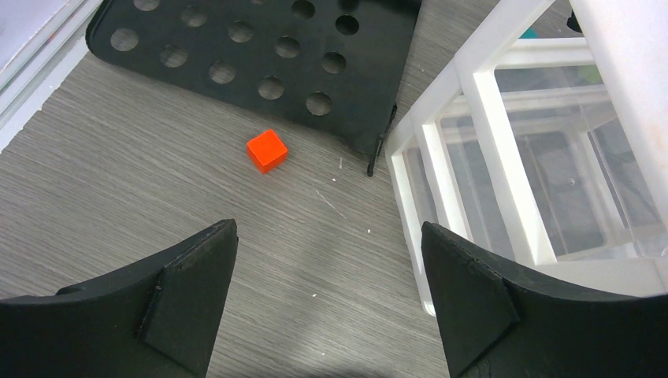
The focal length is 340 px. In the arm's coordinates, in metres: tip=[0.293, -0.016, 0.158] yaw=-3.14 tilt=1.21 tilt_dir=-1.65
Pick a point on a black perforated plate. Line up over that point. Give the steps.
Black perforated plate: at (300, 59)
Going straight down, the gripper lands at: (291, 267)
Gap right in the image ≈ -0.002 m
Gap up in the image ≈ 0.191 m
Image right, in the arm's axes = (cos(yaw), sin(yaw)) = (cos(-3.14), sin(-3.14)) = (-1.000, -0.002)
Image up, in the arm's axes = (-sin(yaw), cos(yaw)) = (0.002, -1.000)
Move = gap right × image right + gap up × image up = -0.002 × (-1.000, -0.002) + 0.191 × (0.002, -1.000) = (0.002, -0.191) m
New position = tip + move = (0.293, -0.016) + (0.002, -0.191) = (0.295, -0.207) m
Distance to move = √(0.002² + (-0.191)²) = 0.191 m
Lined up before the move (within 0.02 m)? 0.191 ≥ 0.02, so no
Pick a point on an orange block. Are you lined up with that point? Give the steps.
Orange block: at (265, 147)
Going straight down, the gripper lands at: (291, 267)
Gap right in the image ≈ -0.028 m
Gap up in the image ≈ 0.092 m
Image right, in the arm's axes = (cos(yaw), sin(yaw)) = (cos(-3.14), sin(-3.14)) = (-1.000, -0.002)
Image up, in the arm's axes = (-sin(yaw), cos(yaw)) = (0.002, -1.000)
Move = gap right × image right + gap up × image up = -0.028 × (-1.000, -0.002) + 0.092 × (0.002, -1.000) = (0.028, -0.092) m
New position = tip + move = (0.293, -0.016) + (0.028, -0.092) = (0.321, -0.108) m
Distance to move = √(0.028² + (-0.092)²) = 0.096 m
Lined up (within 0.02 m)? 0.096 ≥ 0.02, so no
